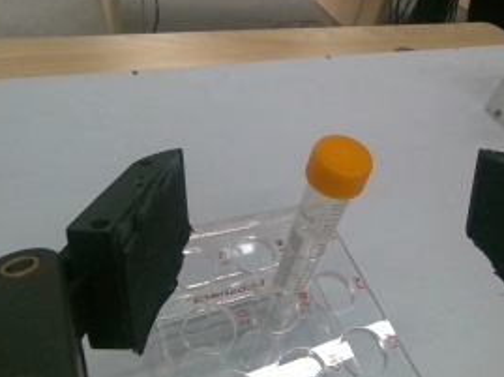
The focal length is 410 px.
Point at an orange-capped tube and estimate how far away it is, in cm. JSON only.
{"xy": [340, 158], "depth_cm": 13.3}
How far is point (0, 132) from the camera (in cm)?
27.1
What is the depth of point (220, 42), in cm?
45.6
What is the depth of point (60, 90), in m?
0.313
